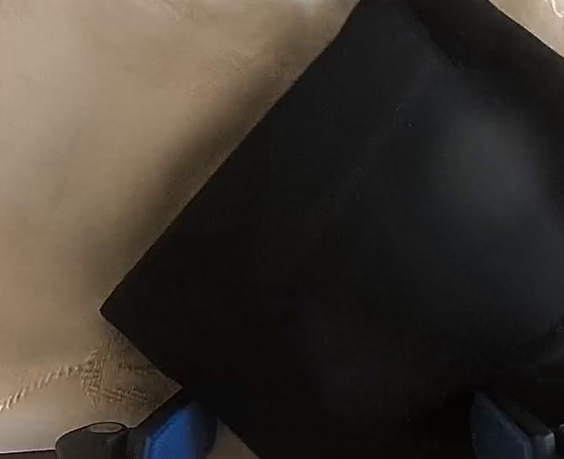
Camera distance of the point at (337, 76)?
Options: 8 cm | 15 cm
-> 15 cm
Which would the camera see as farther away: the point at (408, 305) or the point at (29, 54)?
Options: the point at (408, 305) | the point at (29, 54)
-> the point at (29, 54)
From the camera, how far is the point at (162, 399)?
Options: 14 cm | 9 cm | 21 cm | 6 cm
-> 14 cm
What's the distance to the point at (496, 120) from the camera position?
Options: 8 cm | 16 cm
-> 16 cm
Check: the point at (303, 250) nearer than 24 cm to camera?
Options: Yes | No
-> Yes
